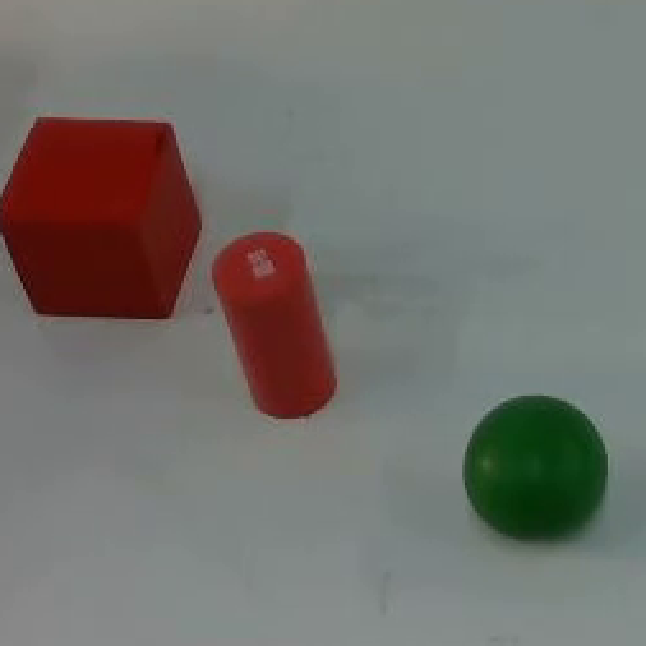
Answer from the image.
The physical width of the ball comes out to 44 millimetres.
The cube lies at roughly 508 millimetres from the camera.
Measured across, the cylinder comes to 29 millimetres.
